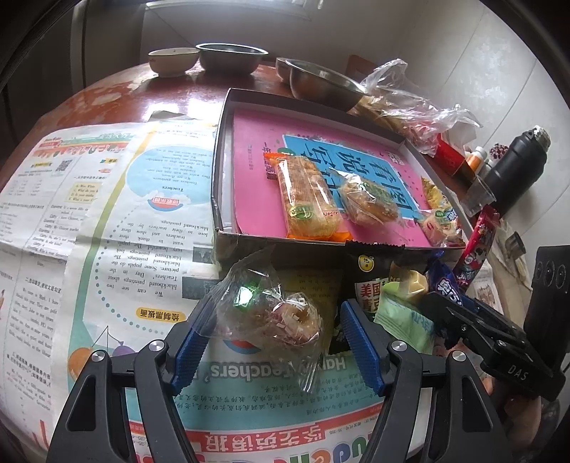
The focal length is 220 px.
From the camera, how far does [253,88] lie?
0.344 m

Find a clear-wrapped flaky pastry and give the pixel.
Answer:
(274, 313)

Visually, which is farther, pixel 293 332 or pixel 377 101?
pixel 377 101

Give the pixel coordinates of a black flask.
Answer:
[520,167]

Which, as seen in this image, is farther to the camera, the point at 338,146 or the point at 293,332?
the point at 338,146

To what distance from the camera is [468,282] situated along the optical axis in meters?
0.165

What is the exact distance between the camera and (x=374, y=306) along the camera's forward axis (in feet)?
0.395

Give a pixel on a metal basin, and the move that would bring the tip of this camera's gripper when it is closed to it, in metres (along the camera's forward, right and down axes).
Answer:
[320, 82], offset (0.148, 0.065, -0.294)

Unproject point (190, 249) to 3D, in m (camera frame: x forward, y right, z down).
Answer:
(0.138, -0.060, 0.004)

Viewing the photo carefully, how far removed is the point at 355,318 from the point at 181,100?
348 mm

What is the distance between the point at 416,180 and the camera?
0.935ft

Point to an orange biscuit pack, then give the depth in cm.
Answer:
[306, 196], 14.3 cm

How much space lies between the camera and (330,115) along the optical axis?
272 mm

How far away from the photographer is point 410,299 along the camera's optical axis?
0.122 metres

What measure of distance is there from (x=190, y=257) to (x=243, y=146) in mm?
124

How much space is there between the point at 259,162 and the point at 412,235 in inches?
6.73

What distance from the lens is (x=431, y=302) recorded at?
4.78 inches

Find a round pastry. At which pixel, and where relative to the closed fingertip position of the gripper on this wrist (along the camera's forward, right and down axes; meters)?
(367, 199), offset (0.026, 0.066, -0.068)

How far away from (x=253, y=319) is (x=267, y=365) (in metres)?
0.042

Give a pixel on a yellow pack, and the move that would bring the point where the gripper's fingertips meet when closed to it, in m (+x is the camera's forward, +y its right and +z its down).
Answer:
(434, 195), offset (0.105, 0.205, -0.099)

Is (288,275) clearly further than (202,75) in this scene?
No

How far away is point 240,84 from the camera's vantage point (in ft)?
1.122

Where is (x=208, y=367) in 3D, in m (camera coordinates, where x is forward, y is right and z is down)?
(0.103, -0.040, 0.068)
